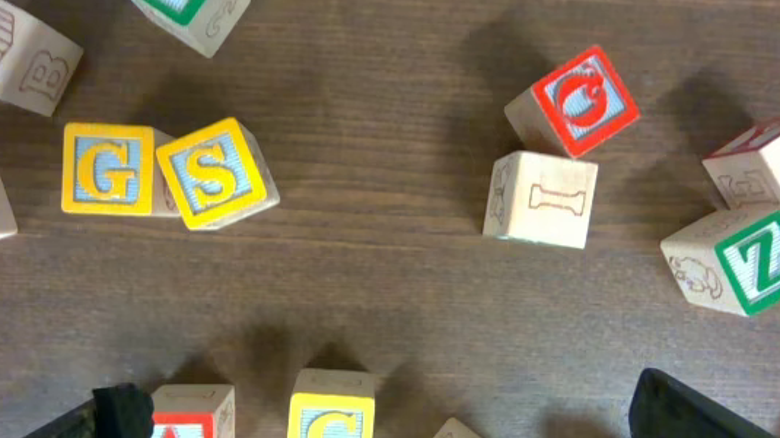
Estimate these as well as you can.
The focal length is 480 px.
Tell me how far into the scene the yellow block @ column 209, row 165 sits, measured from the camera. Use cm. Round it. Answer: About 16 cm from the camera.
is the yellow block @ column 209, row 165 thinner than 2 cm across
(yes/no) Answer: No.
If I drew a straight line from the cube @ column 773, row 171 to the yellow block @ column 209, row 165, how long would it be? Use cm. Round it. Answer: Estimated: 20 cm.
